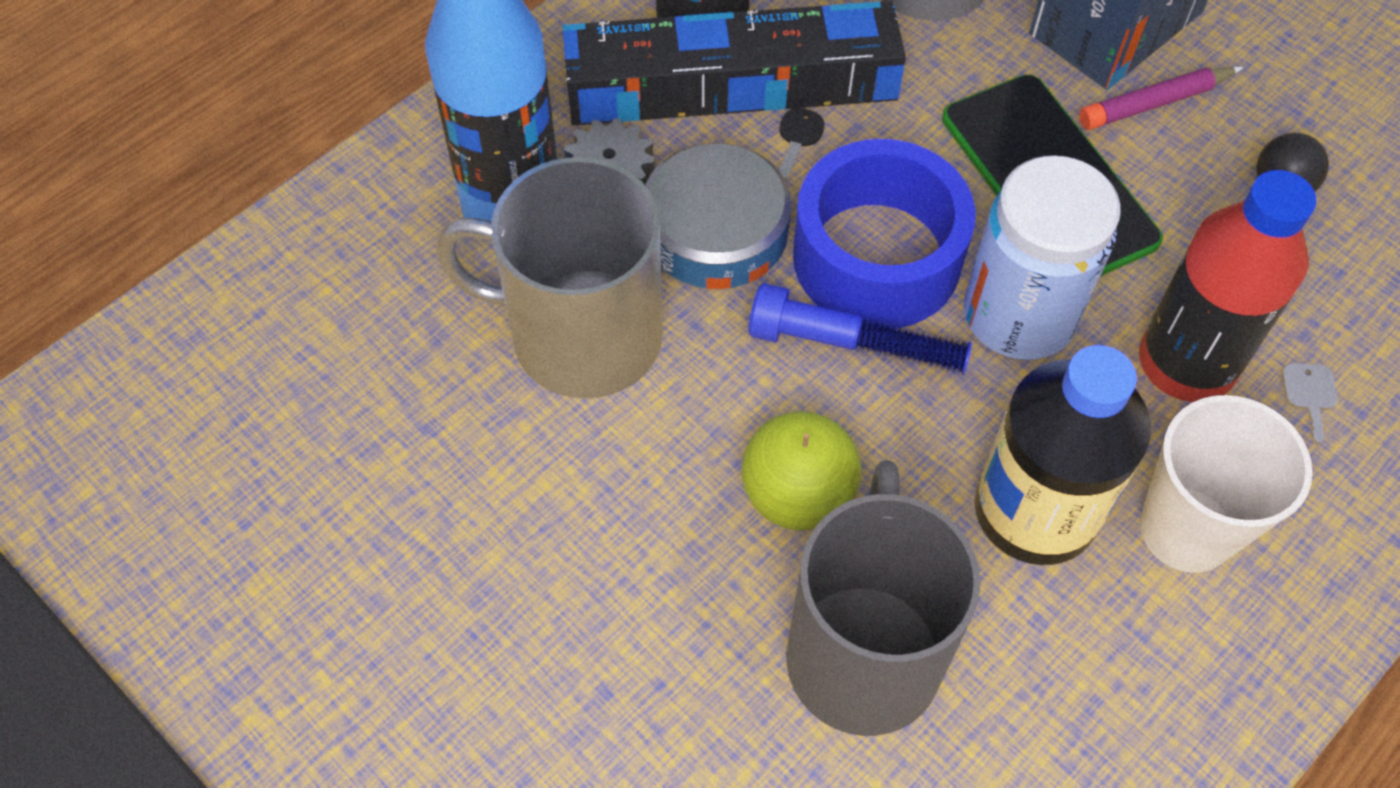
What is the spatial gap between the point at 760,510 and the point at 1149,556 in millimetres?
206

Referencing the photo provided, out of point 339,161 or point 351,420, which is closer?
point 351,420

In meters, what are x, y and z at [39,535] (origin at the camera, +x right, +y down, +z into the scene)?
(-0.345, 0.074, 0.770)

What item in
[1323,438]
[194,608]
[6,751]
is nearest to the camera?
[6,751]

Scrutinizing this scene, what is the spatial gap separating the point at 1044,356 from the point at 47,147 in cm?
160.7

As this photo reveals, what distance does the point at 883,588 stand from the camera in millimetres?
749

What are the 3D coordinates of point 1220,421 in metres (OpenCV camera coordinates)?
(0.259, 0.014, 0.733)

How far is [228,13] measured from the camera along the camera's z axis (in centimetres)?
209.9

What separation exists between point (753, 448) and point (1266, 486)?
0.845ft

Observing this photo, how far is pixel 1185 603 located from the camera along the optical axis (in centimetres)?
75.6

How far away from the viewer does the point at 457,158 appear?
0.806 metres

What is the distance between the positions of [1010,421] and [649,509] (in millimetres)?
199

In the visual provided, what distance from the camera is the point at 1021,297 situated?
2.527 ft

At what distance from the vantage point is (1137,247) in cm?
85.4

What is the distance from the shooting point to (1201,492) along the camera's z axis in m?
0.781

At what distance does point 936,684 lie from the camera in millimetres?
686
